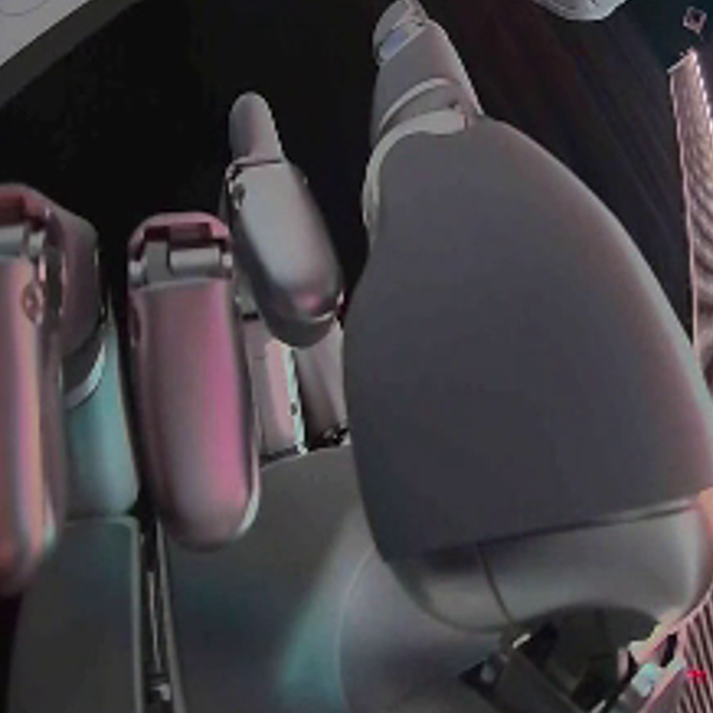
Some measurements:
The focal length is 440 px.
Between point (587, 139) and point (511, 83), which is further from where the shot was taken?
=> point (587, 139)
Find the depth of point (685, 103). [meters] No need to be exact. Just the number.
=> 1.8
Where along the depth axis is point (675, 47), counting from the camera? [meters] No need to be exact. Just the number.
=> 1.9
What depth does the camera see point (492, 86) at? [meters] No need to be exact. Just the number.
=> 0.9
